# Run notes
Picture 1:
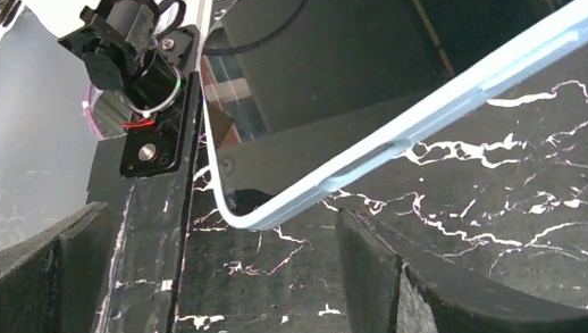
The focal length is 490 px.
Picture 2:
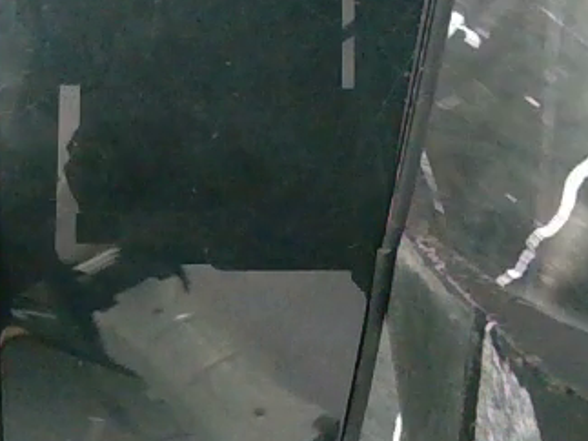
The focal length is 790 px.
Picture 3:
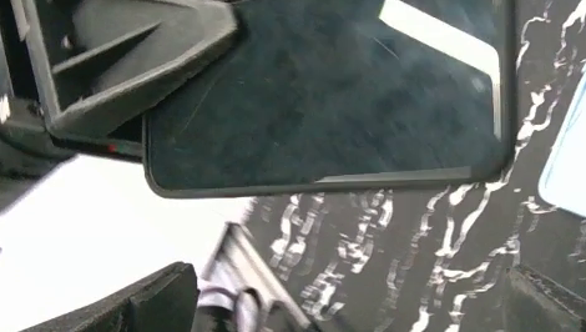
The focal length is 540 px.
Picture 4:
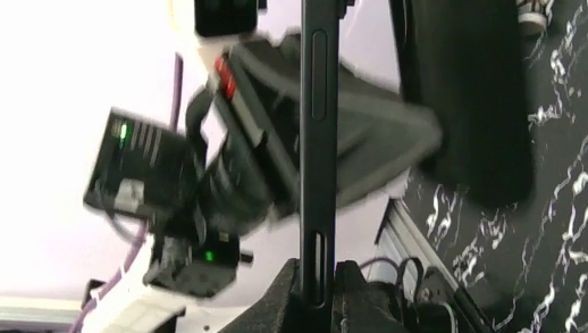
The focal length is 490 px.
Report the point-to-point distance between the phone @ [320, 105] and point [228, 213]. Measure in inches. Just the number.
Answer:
8.4
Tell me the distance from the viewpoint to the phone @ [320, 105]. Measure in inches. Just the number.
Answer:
4.2
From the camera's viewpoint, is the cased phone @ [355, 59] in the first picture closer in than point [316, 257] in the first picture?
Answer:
yes
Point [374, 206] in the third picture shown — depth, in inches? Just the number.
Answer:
20.3
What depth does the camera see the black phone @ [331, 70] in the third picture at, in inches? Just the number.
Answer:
7.1
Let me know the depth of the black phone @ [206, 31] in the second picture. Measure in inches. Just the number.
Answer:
4.6
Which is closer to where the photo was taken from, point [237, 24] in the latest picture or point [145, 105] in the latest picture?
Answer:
point [237, 24] in the latest picture
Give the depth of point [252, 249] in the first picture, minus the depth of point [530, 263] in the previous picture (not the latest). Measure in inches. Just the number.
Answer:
2.8
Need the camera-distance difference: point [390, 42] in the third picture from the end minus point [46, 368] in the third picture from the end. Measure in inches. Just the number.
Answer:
-1.0
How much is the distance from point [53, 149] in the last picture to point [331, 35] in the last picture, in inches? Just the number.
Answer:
28.6
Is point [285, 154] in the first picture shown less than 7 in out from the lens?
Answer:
yes
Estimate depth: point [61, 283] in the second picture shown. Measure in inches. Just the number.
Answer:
5.4
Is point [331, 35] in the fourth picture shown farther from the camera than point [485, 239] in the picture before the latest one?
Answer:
no
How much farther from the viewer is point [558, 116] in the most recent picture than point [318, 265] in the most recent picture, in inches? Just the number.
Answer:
13.7
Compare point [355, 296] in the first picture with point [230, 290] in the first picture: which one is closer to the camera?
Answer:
point [355, 296] in the first picture
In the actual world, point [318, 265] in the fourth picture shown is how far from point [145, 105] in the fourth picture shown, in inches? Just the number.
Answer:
26.2
